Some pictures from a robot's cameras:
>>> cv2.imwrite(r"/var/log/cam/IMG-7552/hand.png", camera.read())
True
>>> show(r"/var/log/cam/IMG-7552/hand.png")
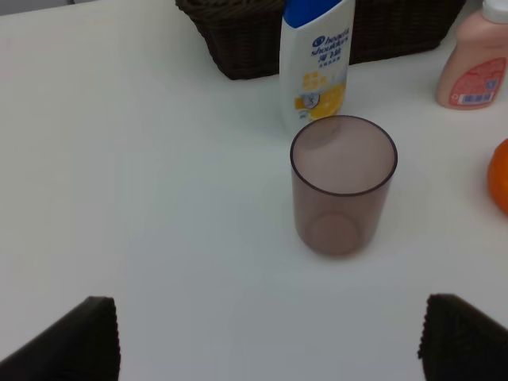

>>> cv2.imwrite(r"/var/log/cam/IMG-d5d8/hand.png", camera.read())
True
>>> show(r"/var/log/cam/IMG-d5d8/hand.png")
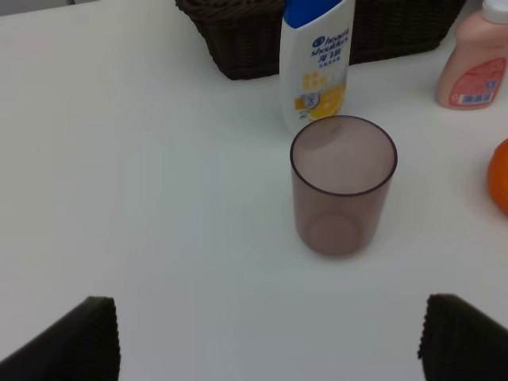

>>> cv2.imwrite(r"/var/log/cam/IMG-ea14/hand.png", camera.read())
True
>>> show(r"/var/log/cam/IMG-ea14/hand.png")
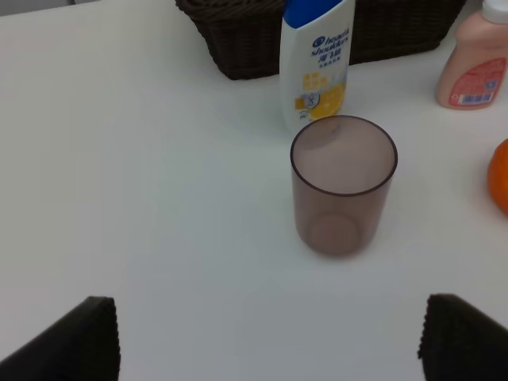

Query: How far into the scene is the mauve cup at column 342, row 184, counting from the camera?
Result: 36.9 cm.
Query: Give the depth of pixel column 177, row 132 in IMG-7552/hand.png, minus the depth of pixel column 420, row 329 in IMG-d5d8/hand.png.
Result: 12.7 cm.
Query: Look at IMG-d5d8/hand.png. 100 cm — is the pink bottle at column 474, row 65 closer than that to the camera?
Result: Yes.
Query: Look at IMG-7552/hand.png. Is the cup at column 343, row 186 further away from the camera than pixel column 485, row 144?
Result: No.
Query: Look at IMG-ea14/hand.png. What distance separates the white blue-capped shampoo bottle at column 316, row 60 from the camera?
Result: 36.7 cm.
